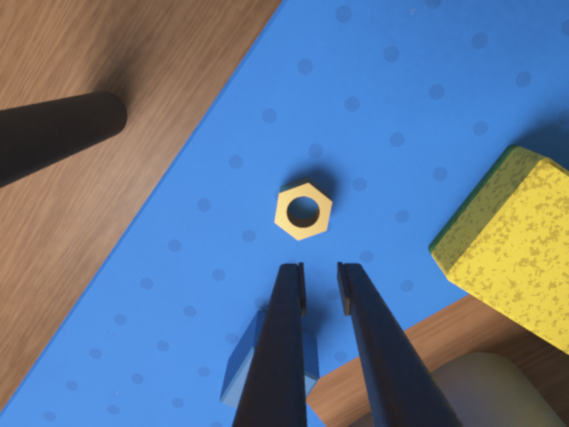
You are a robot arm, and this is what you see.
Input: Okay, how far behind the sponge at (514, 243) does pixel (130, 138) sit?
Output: 74.1 centimetres
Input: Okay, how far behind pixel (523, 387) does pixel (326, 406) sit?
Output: 3.8 centimetres
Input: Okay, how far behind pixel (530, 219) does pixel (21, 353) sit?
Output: 91.3 centimetres
